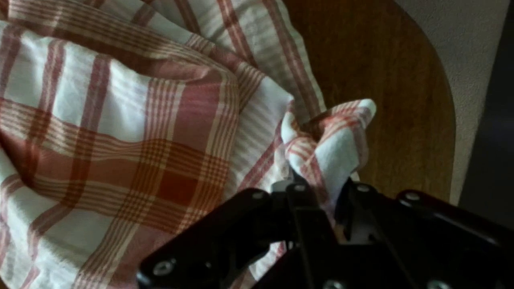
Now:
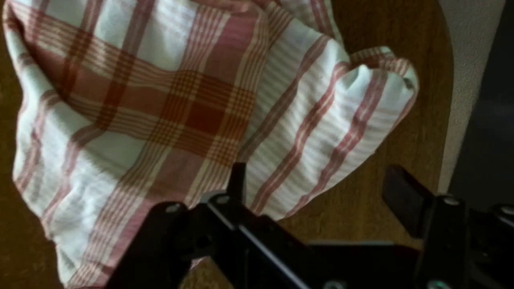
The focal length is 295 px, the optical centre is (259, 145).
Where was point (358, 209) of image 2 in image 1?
hidden
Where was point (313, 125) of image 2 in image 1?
hidden
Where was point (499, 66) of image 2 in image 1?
[503, 79]
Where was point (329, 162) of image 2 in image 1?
hidden
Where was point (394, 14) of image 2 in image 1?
[389, 65]
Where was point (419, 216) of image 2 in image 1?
on the gripper
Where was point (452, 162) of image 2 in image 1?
[460, 177]
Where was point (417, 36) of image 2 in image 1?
[415, 87]
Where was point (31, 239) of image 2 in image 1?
out of view
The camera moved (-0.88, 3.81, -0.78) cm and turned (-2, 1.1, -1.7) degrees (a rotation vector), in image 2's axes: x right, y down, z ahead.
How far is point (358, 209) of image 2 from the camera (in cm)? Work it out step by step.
Match in image 1: hidden, so can't triangulate
Estimated depth ≈ 27.3 cm
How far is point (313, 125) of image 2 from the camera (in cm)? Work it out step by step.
Match in image 1: hidden, so can't triangulate
Estimated depth ≈ 21.9 cm
